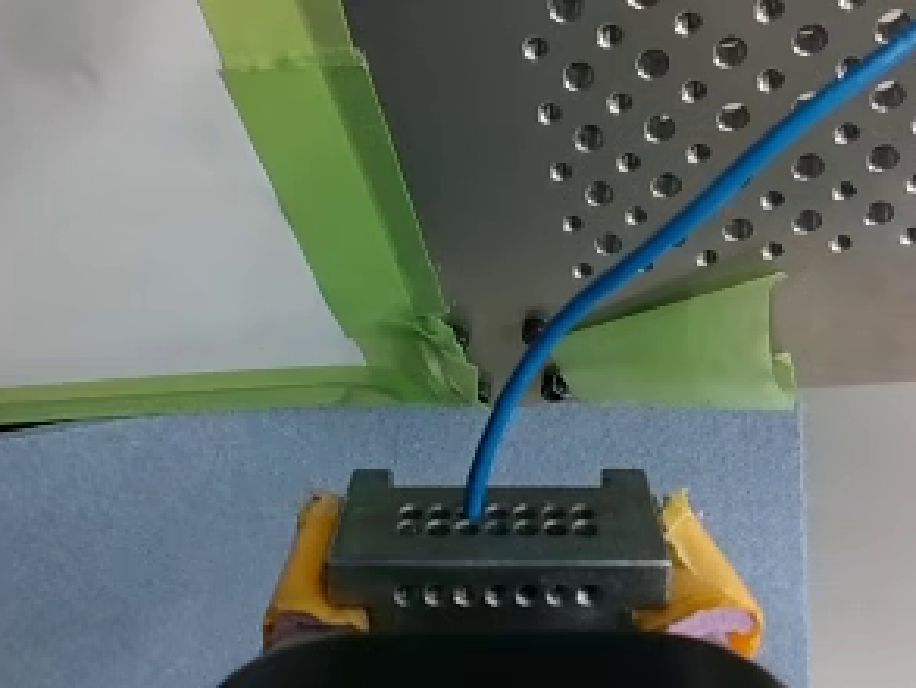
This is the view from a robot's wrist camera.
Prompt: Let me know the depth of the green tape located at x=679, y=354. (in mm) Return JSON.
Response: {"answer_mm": 322}

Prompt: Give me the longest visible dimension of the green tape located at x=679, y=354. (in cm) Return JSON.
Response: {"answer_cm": 7.5}

